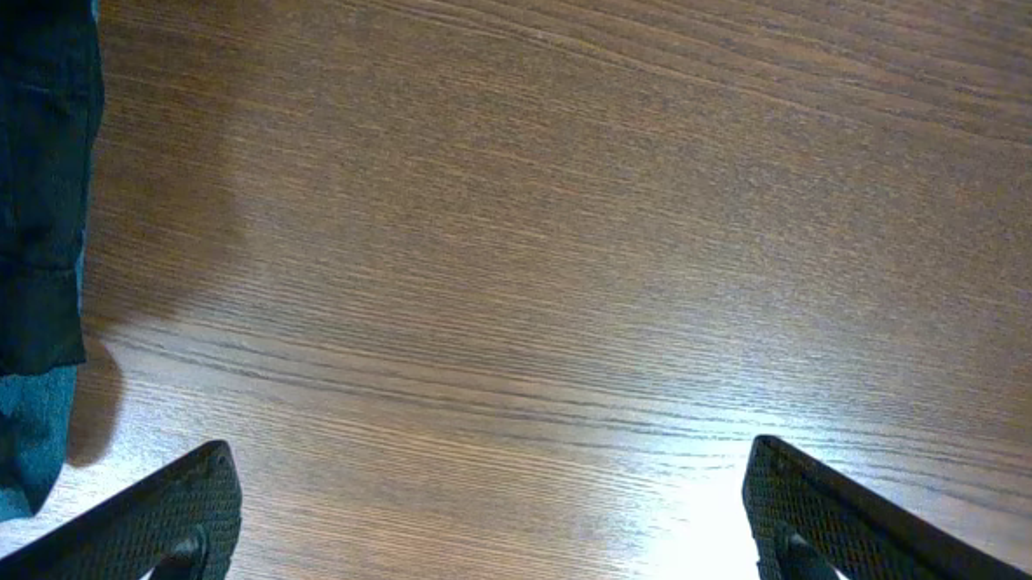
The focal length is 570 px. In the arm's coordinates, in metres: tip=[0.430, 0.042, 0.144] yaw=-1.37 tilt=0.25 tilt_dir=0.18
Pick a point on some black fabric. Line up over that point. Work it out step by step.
Black fabric: pixel (20, 87)
Where the gripper would land: (494, 275)
Offset right in the image: about -0.145 m
Offset up in the image: about 0.069 m
Image right, in the arm's axes = (cos(yaw), sin(yaw)) = (cos(-1.37), sin(-1.37)) = (0.199, -0.980)
Image up, in the arm's axes = (-sin(yaw), cos(yaw)) = (0.980, 0.199)
Move = offset right * image right + offset up * image up = -0.145 * (0.199, -0.980) + 0.069 * (0.980, 0.199) = (0.039, 0.156) m
New position = tip + move = (0.430, 0.042) + (0.039, 0.156) = (0.469, 0.198) m
Length of the move = sqrt(0.039^2 + 0.156^2) = 0.161 m
Already lined up (within 0.02 m)? 0.161 >= 0.02, so no
